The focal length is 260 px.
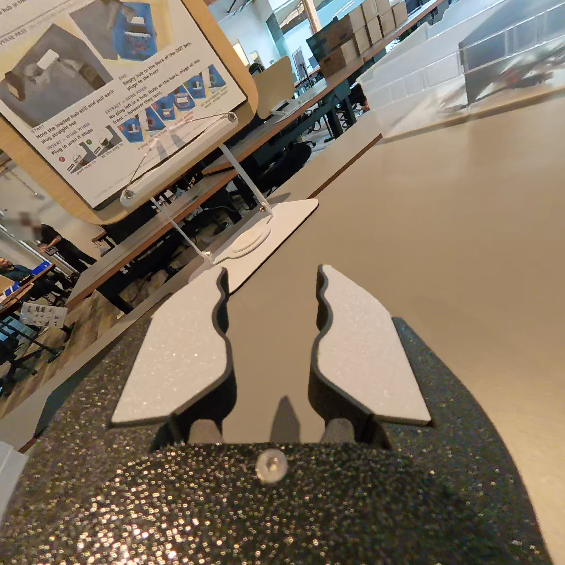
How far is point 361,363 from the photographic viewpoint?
7.4 cm

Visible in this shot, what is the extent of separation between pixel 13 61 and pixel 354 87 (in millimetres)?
2716

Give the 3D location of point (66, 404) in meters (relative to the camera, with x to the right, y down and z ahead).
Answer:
(-0.053, 0.030, 0.061)

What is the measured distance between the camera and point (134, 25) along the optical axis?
14.01 inches

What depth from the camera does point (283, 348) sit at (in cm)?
22.5

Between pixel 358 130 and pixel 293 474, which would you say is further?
pixel 358 130

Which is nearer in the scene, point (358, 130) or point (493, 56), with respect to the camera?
point (493, 56)

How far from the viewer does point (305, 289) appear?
270 mm

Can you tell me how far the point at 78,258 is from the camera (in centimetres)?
468.1

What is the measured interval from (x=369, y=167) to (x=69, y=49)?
16.99 inches

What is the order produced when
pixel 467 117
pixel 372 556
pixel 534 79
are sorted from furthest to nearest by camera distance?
pixel 467 117
pixel 534 79
pixel 372 556

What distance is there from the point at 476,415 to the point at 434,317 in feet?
0.42

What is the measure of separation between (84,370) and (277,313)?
368mm

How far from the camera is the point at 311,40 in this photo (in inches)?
96.11

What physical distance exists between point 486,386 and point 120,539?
0.532 feet

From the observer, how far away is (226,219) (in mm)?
3636

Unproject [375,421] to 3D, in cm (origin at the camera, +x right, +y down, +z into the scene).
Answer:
(2.2, 3.3, 6.1)

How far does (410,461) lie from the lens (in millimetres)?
53

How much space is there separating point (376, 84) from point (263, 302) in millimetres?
381

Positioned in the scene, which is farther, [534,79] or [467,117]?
[467,117]

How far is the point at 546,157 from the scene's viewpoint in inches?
9.25

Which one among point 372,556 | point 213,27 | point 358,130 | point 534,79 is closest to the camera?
point 372,556

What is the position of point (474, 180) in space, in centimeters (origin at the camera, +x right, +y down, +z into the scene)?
(18.5, -9.7, 26.1)
